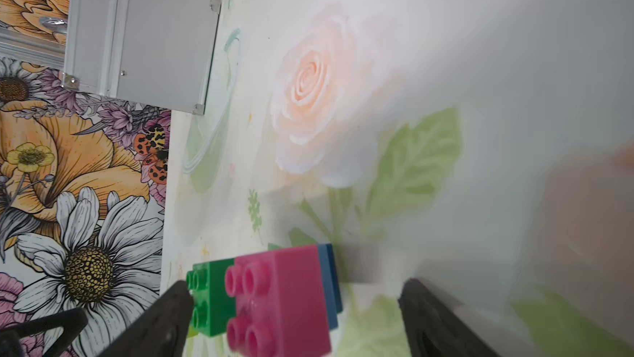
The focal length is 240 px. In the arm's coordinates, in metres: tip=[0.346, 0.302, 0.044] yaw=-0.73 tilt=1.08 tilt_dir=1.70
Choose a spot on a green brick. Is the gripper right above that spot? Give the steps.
Green brick: pixel (213, 306)
Spot straight below the gripper: (297, 287)
Gap right in the image ≈ -0.049 m
Gap up in the image ≈ -0.020 m
Image right, in the arm's axes = (cos(yaw), sin(yaw)) = (cos(-0.73), sin(-0.73)) = (0.745, -0.667)
Image up, in the arm's axes = (-sin(yaw), cos(yaw)) = (0.667, 0.745)
Move = gap right × image right + gap up × image up = -0.049 × (0.745, -0.667) + (-0.020) × (0.667, 0.745) = (-0.050, 0.018) m
Goal = tip + move = (0.346, 0.302) + (-0.050, 0.018) = (0.296, 0.320) m
Distance to move = √((-0.050)² + 0.018²) = 0.053 m
Lined up (within 0.02 m)? 0.053 ≥ 0.02, so no
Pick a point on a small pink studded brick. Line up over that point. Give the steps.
Small pink studded brick: pixel (279, 326)
Spot straight below the gripper: (297, 287)
Gap right in the image ≈ 0.001 m
Gap up in the image ≈ -0.010 m
Image right, in the arm's axes = (cos(yaw), sin(yaw)) = (cos(-0.73), sin(-0.73)) = (0.745, -0.667)
Image up, in the arm's axes = (-sin(yaw), cos(yaw)) = (0.667, 0.745)
Move = gap right × image right + gap up × image up = 0.001 × (0.745, -0.667) + (-0.010) × (0.667, 0.745) = (-0.006, -0.008) m
Goal = tip + move = (0.346, 0.302) + (-0.006, -0.008) = (0.340, 0.294) m
Distance to move = √((-0.006)² + (-0.008)²) = 0.010 m
Lined up before moving (within 0.02 m)? 0.010 < 0.02, so yes
